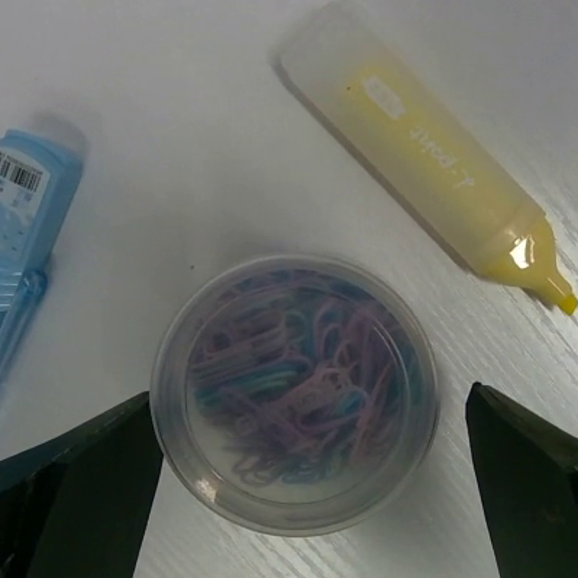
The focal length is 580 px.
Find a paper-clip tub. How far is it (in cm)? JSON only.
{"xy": [294, 390], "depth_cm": 12.9}
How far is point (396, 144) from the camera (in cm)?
14.7
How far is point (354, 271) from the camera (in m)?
0.157
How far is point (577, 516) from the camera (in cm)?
8.2
